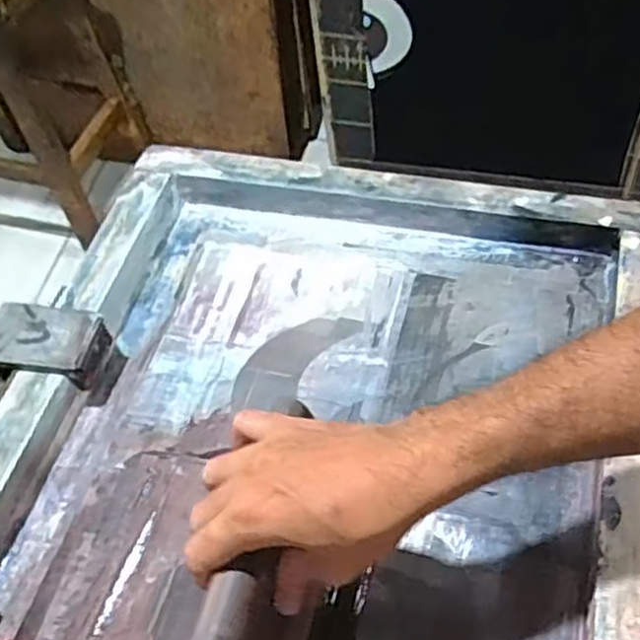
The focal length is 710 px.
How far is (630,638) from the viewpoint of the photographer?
0.37m

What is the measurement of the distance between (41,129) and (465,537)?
4.475ft

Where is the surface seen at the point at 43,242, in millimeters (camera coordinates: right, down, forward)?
(-610, -156, 1884)

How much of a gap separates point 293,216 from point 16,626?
396mm

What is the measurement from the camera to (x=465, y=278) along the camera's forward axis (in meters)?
0.62

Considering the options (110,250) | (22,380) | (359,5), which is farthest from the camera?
(359,5)

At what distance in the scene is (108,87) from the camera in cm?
175.2

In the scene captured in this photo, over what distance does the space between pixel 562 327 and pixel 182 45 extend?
137.0cm

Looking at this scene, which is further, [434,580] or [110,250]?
[110,250]

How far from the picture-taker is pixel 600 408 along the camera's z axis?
326mm

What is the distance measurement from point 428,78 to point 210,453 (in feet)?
4.32

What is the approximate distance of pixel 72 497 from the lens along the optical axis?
0.55m

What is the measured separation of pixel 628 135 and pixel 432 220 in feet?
4.26

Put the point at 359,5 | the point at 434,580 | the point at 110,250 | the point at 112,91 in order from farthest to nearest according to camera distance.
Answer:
the point at 112,91, the point at 359,5, the point at 110,250, the point at 434,580

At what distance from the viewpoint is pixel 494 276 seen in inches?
24.38

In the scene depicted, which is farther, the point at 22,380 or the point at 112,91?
the point at 112,91

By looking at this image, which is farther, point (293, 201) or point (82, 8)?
point (82, 8)

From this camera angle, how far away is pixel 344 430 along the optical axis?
376 mm

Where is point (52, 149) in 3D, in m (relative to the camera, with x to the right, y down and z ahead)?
(-0.488, -0.308, 1.597)

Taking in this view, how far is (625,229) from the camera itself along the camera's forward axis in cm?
58.6

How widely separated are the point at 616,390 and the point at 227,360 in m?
0.35

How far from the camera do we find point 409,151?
1.83 meters

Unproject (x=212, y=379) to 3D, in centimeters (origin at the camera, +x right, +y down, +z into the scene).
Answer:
(-7.9, 5.2, 59.5)
